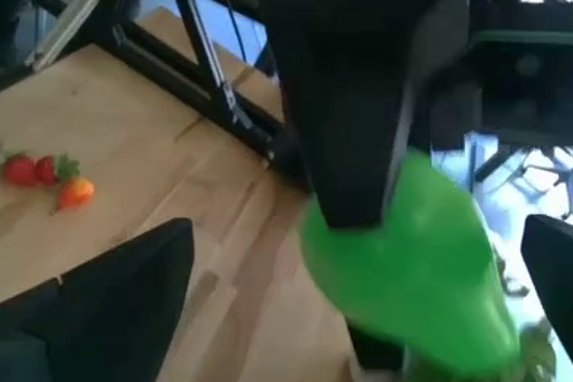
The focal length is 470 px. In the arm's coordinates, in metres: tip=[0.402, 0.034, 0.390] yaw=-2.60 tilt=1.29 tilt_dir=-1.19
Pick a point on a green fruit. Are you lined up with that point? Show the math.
Green fruit: at (420, 264)
Where the gripper would land if lowered straight down: (367, 230)
Offset right in the image ~ 0.008 m
Offset up in the image ~ -0.012 m
Image right, in the arm's axes = (cos(yaw), sin(yaw)) = (cos(-2.60), sin(-2.60)) = (-0.857, -0.516)
Image up, in the arm's axes = (-sin(yaw), cos(yaw)) = (0.516, -0.857)
Move = offset right * image right + offset up * image up = 0.008 * (-0.857, -0.516) + (-0.012) * (0.516, -0.857) = (-0.013, 0.006) m
Target = tip + move = (0.402, 0.034) + (-0.013, 0.006) = (0.389, 0.040) m
Length of the move = sqrt((-0.013)**2 + 0.006**2) = 0.014 m
Lined up (within 0.02 m)? 0.014 < 0.02, so yes
